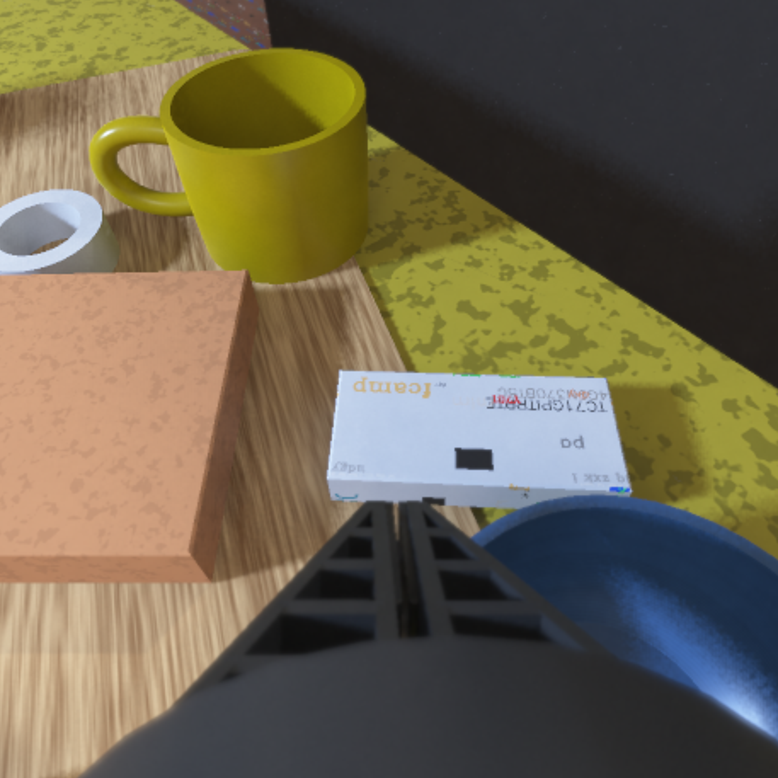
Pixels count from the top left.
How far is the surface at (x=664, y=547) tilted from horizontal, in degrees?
80°
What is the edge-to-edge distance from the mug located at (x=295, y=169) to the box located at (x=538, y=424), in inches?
2.2 inches
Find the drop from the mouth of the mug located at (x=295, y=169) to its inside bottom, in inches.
2.1 inches
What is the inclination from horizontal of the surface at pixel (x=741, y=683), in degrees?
50°
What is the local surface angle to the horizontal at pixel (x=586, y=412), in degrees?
0°
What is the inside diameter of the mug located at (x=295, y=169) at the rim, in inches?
2.6 inches
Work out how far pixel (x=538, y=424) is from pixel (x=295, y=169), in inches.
4.4 inches
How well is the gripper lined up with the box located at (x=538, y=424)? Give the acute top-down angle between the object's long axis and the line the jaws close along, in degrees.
4°
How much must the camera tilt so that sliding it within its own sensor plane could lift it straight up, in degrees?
55°
